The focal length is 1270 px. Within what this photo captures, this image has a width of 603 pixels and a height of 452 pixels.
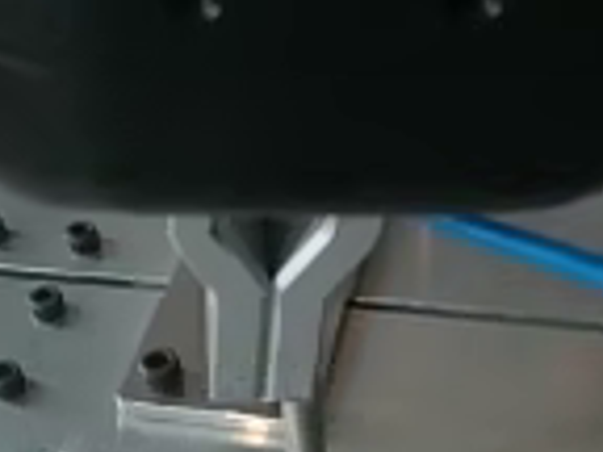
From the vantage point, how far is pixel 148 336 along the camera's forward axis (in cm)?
33.0

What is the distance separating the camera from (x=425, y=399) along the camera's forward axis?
0.32 metres

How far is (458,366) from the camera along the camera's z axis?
12.72 inches

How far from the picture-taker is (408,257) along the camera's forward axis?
35.8 centimetres

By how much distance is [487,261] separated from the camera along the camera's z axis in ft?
1.16

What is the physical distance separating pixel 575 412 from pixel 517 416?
1.3 centimetres

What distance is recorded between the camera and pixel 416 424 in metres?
0.31

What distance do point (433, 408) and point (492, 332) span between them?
0.03m

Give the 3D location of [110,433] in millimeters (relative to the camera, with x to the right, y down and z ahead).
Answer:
(-47, 52, 312)

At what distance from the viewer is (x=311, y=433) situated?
258 mm

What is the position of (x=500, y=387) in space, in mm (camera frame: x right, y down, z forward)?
(48, 40, 317)

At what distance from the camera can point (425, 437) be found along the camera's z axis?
30.5cm

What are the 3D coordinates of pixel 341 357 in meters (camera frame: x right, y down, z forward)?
(0.010, 0.034, 0.329)

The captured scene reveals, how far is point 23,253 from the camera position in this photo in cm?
37.2
